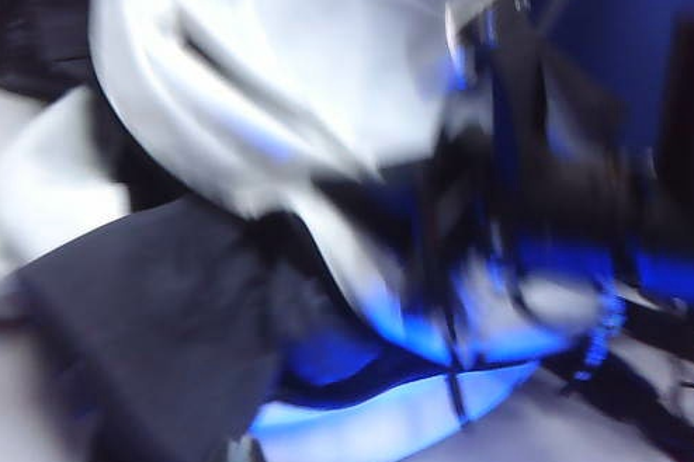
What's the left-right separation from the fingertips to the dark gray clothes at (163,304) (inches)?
left by 1.9
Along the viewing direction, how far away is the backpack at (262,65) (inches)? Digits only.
12.0
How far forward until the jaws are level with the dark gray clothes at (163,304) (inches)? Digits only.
5.7
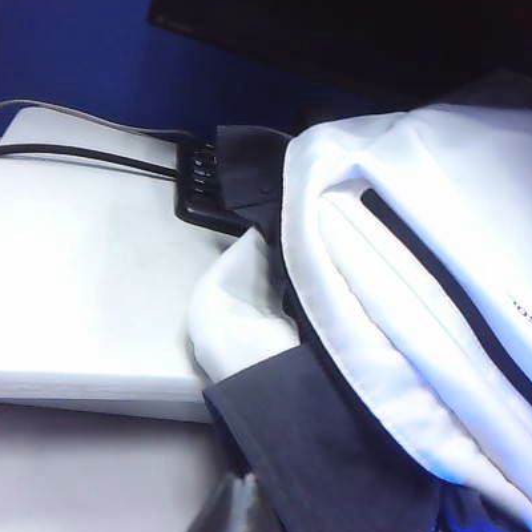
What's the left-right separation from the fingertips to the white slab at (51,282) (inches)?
left by 5.5
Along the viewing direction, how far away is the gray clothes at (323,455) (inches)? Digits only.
10.7
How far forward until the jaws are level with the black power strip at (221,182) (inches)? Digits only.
13.0
